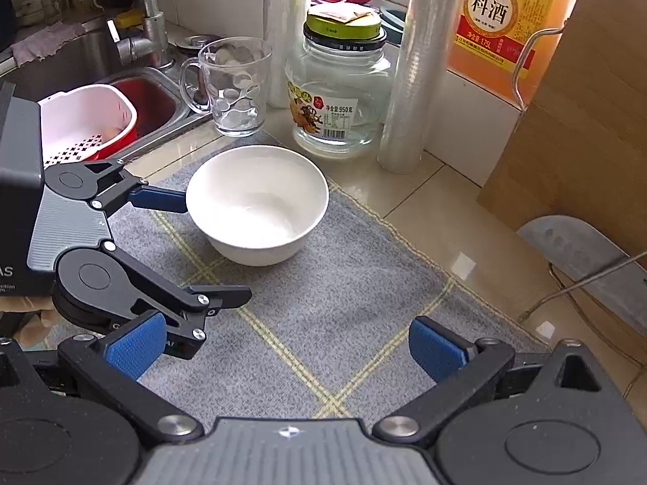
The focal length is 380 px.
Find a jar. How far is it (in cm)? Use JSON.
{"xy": [339, 81], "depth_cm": 33.2}
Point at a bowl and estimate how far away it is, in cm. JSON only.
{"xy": [257, 200], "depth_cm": 33.8}
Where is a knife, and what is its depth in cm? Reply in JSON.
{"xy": [570, 243], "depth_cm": 23.1}
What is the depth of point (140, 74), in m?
0.535
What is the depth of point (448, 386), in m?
0.068
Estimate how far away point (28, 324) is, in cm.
19.6
